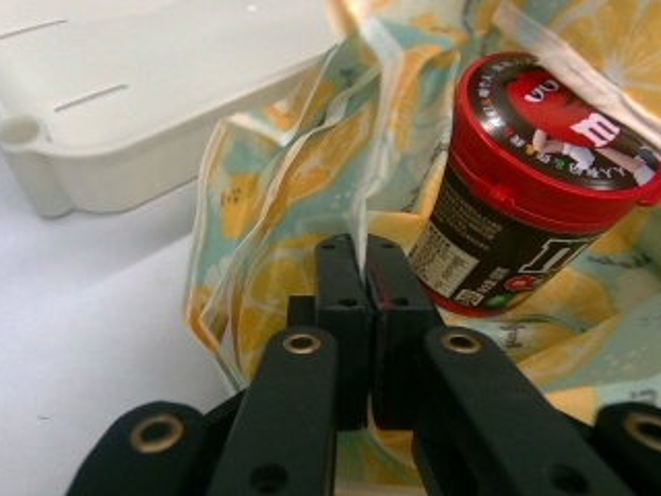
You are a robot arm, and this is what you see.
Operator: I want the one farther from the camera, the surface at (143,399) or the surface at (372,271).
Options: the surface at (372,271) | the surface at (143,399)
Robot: the surface at (143,399)
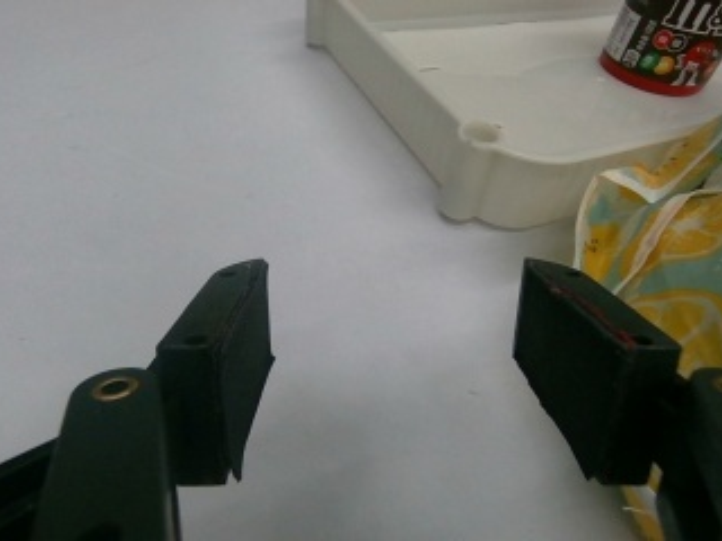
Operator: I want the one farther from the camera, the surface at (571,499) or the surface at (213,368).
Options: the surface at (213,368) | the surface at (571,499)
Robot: the surface at (571,499)
